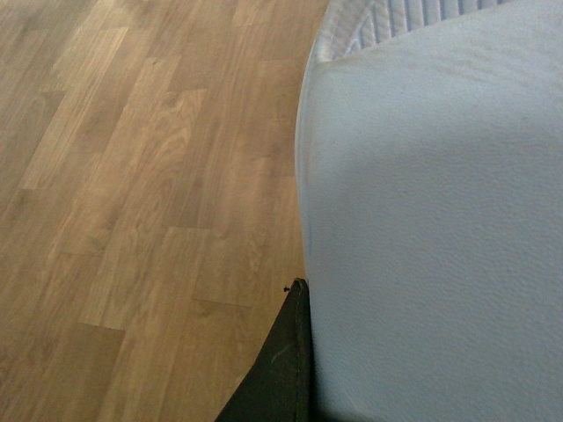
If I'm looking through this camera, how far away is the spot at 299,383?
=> 0.063 m or so.
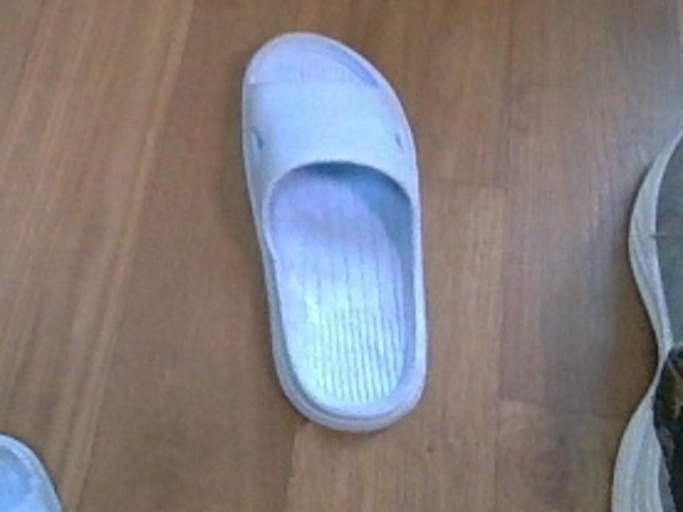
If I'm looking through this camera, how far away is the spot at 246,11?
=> 0.648 m or so.
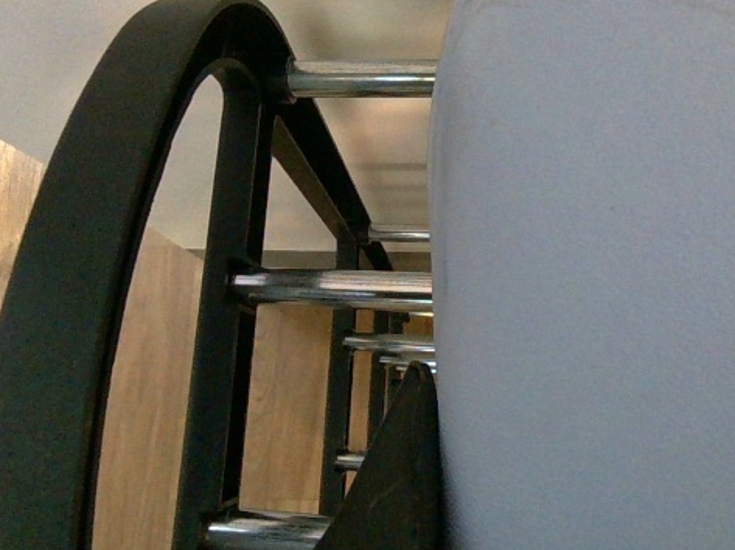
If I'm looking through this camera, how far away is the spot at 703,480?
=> 0.064 m or so.
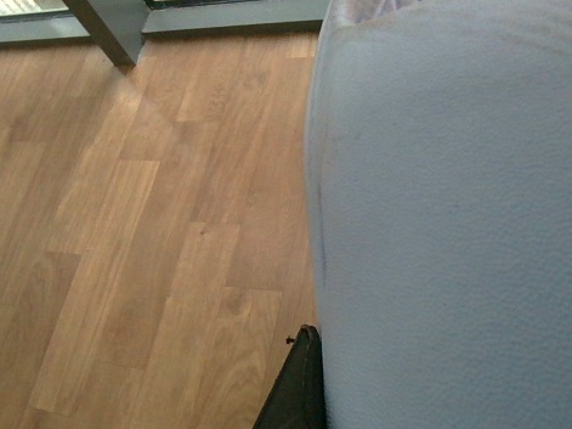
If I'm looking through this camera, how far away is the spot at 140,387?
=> 0.733 m or so.
